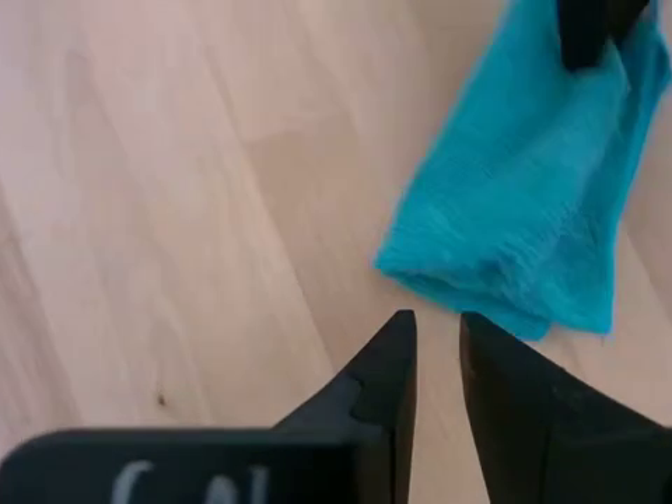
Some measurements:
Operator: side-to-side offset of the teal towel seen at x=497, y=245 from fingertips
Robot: 24 millimeters right
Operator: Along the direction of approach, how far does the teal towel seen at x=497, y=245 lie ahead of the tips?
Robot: 67 millimeters
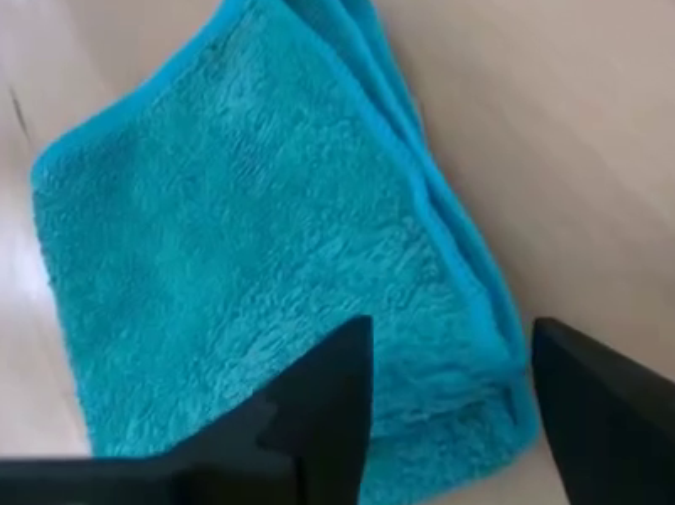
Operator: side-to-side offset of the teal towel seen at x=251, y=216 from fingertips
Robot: 57 millimeters left
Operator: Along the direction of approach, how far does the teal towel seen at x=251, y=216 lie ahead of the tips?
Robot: 53 millimeters
